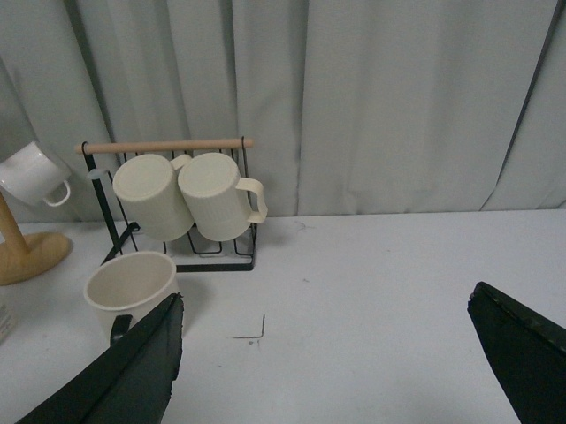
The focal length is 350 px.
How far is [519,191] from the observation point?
0.615 m

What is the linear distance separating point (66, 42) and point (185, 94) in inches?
6.41

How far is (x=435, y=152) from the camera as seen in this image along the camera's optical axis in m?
0.564

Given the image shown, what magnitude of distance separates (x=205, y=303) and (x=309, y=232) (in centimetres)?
21.8

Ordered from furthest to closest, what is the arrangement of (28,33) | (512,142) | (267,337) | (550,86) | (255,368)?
(512,142)
(550,86)
(28,33)
(267,337)
(255,368)

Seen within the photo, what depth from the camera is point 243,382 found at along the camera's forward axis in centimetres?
36.3

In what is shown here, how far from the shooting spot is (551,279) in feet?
1.609

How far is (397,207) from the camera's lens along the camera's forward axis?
636 mm

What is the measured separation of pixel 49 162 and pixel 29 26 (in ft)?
0.567

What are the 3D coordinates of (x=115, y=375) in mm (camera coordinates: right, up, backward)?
(-33, -32, -69)

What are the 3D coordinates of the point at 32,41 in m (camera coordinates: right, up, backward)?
(-0.327, 0.229, -0.455)

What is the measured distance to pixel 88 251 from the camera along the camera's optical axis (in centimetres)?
56.5

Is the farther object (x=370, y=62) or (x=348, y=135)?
(x=348, y=135)

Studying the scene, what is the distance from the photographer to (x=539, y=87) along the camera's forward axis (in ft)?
1.627

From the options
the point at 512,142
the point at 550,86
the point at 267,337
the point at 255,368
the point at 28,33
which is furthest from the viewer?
the point at 512,142

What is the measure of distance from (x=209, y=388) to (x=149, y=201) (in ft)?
0.715

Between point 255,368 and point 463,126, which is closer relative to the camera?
point 255,368

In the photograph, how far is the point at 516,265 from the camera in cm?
51.7

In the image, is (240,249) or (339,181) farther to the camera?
(339,181)

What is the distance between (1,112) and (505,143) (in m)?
0.765

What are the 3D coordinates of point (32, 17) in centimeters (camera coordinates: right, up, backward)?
(-31.6, 25.1, -44.0)

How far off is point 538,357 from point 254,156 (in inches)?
19.96

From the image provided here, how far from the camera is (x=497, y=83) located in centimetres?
49.6
